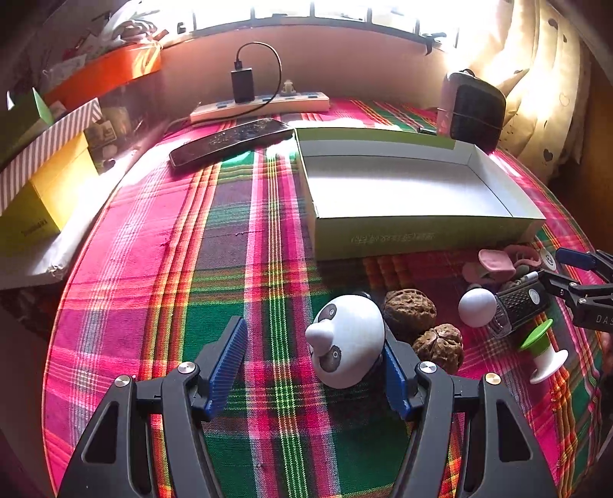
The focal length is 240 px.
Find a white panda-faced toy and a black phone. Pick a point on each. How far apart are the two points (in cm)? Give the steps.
White panda-faced toy: at (345, 336), depth ≈ 8.9 cm
Black phone: at (215, 147), depth ≈ 24.3 cm
Gap in the image plane ≈ 20.4 cm
Depth gap = 24.3 - 8.9 = 15.4 cm
Total distance = √(gap in the image plane² + depth gap²) = √(20.4² + 15.4²) = 25.6 cm
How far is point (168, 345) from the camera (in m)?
0.11
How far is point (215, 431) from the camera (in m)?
0.09
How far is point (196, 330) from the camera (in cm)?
12.1
